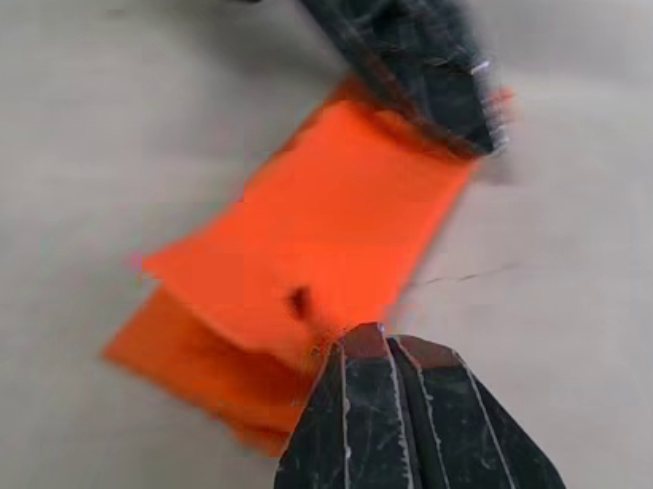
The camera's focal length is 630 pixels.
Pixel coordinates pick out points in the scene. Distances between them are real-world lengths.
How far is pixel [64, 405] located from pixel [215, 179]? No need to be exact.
Estimated: 5 cm.
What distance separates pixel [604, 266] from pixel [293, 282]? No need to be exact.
Close to 6 cm.
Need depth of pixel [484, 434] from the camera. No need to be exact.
I'd say 7 cm.
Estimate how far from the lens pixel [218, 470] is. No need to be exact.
It's 9 cm away.
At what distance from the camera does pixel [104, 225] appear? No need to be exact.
That's 12 cm.
